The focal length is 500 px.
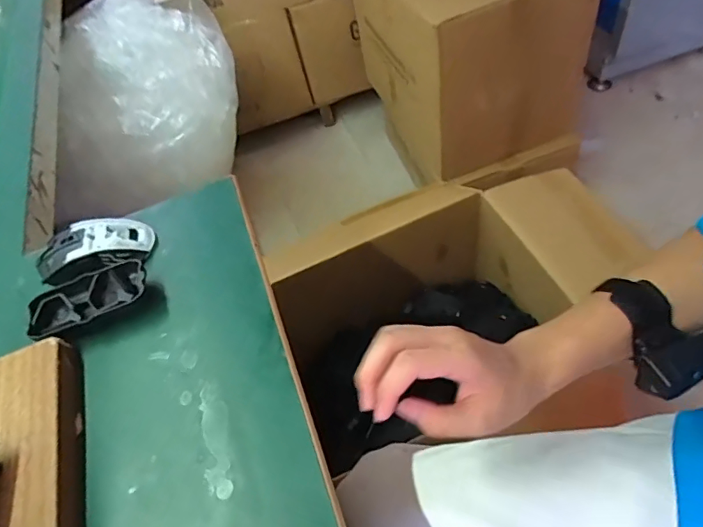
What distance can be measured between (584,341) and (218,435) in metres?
0.30

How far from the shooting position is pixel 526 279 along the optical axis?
95.7cm

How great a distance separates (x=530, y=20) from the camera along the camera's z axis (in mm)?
1016

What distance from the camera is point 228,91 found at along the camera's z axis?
1078 mm

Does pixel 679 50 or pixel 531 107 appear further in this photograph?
pixel 679 50

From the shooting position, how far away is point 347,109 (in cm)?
171.2

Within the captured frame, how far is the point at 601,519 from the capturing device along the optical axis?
0.42 metres

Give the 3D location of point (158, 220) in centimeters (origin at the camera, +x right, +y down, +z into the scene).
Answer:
(-21.2, -4.7, 55.5)

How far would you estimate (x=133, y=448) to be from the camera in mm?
400

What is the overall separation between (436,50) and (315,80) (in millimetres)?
696

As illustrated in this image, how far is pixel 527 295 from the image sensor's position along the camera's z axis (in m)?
0.98

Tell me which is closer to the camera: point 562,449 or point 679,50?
point 562,449

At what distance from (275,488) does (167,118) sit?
85.8cm

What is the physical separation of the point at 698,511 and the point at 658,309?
174mm

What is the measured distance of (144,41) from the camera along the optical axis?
104.8 centimetres

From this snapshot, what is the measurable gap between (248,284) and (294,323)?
477mm

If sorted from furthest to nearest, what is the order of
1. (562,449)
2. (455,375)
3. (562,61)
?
(562,61) → (562,449) → (455,375)

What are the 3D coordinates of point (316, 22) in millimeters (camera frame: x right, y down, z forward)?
(-102, -691, 1447)

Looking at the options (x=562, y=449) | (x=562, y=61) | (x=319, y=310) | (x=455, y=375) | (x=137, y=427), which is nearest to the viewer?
(x=455, y=375)

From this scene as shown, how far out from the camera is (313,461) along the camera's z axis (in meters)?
0.38

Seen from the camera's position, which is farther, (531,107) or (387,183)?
(387,183)

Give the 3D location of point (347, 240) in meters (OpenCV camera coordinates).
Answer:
(-0.007, -0.045, 0.980)

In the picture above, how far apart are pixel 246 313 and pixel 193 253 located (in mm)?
103
